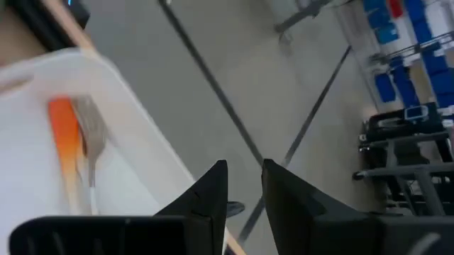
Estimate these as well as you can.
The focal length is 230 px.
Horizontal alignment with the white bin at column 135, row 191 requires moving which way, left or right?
Going by the photo, left.
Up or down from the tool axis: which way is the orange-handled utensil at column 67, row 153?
It's down in the gripper's frame.
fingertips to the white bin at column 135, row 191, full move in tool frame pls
Move 101 mm left, 85 mm down and 98 mm forward.
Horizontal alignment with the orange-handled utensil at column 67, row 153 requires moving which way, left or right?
Going by the photo, left.
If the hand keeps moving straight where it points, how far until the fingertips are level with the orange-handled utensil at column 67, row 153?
82 mm more.
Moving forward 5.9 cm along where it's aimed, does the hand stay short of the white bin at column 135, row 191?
yes
